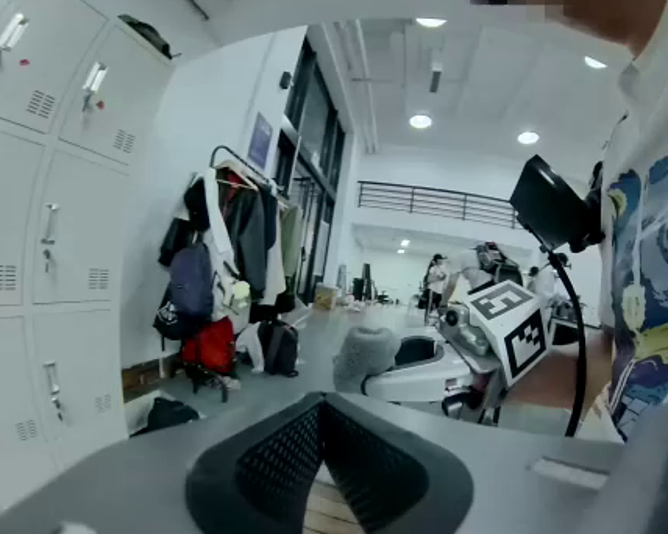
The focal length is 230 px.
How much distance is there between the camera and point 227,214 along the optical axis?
1284 millimetres

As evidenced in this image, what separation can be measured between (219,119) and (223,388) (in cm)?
173.8

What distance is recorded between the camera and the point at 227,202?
128.4 cm

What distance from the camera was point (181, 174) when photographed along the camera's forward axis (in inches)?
47.68

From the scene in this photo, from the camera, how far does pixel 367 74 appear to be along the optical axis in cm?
363.3

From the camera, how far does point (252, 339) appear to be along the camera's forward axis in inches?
56.35

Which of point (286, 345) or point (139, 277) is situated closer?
point (139, 277)

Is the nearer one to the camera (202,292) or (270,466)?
(270,466)

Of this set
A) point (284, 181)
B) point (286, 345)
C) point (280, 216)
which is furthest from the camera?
point (284, 181)

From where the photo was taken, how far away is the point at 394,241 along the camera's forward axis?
16.815 feet

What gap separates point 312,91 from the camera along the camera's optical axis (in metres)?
3.332

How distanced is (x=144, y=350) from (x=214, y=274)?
0.630m

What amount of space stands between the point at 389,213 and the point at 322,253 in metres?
1.811

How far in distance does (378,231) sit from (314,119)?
8.606 feet

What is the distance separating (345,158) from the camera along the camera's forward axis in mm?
4737

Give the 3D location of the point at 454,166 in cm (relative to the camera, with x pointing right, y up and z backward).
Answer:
(255.5, 214.3, -452.5)

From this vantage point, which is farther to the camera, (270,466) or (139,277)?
(139,277)

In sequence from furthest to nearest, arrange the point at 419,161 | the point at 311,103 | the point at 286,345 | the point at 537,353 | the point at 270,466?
the point at 419,161, the point at 311,103, the point at 286,345, the point at 537,353, the point at 270,466

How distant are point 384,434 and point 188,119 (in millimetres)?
1722

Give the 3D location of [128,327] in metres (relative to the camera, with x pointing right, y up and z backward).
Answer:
(-1.082, -0.308, -0.975)

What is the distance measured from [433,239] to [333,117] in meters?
3.174

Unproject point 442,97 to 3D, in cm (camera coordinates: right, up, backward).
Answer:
(205.7, 321.4, -374.8)

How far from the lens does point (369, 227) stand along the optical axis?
198.08 inches
